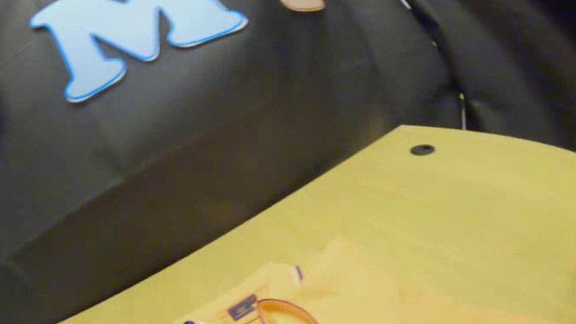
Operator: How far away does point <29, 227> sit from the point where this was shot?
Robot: approximately 13.2 in
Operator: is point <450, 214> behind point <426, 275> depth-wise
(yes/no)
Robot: yes
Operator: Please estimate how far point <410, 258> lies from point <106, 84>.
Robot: approximately 21.9 in
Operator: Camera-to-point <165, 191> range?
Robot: approximately 18.4 in
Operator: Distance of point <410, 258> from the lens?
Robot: approximately 10.9 in
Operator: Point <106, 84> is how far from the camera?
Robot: approximately 15.9 in
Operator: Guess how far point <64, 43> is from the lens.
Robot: approximately 13.9 in
